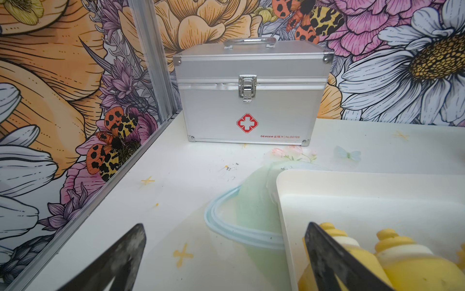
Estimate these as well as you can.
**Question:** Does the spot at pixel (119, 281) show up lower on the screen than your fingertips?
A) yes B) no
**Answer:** A

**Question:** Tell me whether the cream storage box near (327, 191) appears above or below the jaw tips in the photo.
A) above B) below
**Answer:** A

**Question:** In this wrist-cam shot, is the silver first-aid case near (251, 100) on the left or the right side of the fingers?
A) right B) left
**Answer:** A

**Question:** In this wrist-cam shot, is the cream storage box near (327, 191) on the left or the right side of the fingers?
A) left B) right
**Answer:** B

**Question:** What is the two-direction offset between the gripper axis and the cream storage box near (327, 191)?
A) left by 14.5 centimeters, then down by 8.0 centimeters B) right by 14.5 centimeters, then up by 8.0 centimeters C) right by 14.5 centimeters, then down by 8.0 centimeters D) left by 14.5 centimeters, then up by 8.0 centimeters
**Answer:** C

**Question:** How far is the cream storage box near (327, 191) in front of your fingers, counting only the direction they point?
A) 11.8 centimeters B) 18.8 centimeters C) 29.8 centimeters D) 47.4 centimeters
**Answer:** A

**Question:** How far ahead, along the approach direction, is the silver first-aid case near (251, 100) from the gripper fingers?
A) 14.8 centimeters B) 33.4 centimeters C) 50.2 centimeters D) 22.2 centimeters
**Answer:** D

